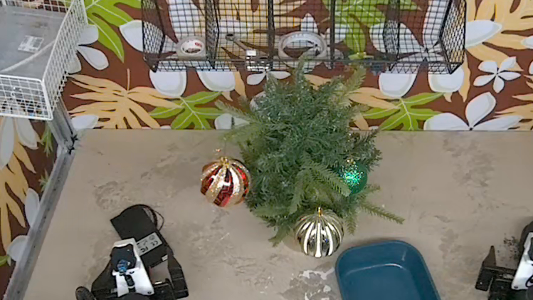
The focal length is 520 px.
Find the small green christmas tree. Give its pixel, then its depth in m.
(308, 154), 0.831 m
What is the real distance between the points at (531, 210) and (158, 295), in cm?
78.8
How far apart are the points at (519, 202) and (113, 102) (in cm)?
93.1
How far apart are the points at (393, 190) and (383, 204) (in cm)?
4.4
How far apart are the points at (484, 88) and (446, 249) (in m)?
0.39
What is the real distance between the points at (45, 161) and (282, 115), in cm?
66.5
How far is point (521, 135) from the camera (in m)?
1.26
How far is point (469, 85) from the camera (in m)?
1.17
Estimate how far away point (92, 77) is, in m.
1.15
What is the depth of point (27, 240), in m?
1.11
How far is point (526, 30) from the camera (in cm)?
105.3
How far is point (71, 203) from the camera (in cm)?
113.1
